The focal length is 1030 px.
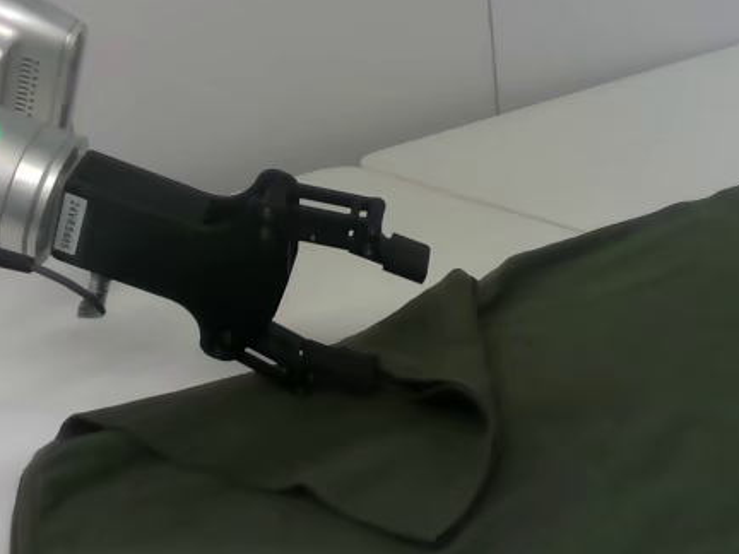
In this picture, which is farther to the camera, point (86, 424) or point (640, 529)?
point (86, 424)

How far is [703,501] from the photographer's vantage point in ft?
1.24

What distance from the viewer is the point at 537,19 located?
96.8 centimetres

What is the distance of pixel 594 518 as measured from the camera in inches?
14.76

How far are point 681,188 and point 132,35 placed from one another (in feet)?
1.39

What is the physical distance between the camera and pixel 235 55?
33.09 inches

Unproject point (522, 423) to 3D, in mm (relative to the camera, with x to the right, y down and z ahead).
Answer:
(65, 62, 437)

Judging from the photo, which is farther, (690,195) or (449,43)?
(449,43)

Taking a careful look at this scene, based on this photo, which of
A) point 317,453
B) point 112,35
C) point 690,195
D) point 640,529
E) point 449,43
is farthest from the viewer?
point 449,43

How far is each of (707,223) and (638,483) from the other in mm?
271

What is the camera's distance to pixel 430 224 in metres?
0.69

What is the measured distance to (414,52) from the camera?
917mm

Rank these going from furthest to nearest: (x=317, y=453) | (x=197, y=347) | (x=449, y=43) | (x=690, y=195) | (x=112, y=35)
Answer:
(x=449, y=43) → (x=112, y=35) → (x=690, y=195) → (x=197, y=347) → (x=317, y=453)

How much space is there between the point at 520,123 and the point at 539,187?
0.621 ft

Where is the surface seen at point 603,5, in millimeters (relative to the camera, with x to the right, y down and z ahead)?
(224, -261, 998)

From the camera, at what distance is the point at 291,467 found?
424 mm

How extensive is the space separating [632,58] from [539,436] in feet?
2.29

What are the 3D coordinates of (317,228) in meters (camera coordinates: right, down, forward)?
(-0.022, -0.021, 0.442)

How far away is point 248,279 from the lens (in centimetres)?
44.3

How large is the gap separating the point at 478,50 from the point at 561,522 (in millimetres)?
645

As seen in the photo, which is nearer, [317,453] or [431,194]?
[317,453]

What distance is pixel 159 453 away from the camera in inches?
17.56

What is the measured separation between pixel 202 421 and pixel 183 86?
0.43 metres
